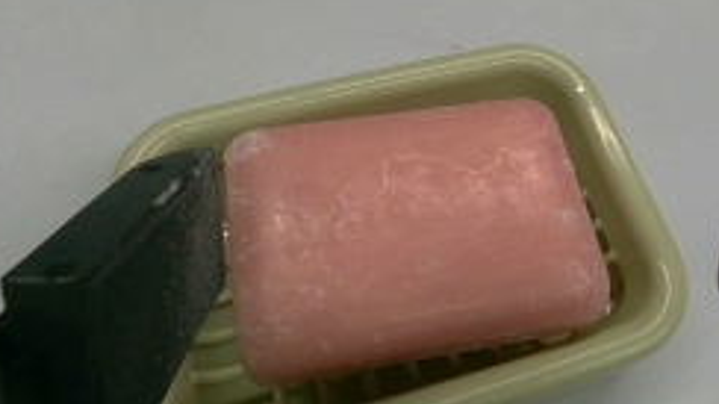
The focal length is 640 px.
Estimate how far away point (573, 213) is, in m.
0.13
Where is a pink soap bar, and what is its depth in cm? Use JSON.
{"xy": [419, 234], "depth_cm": 12.9}
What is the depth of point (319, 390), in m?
0.14
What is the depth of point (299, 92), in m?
0.16
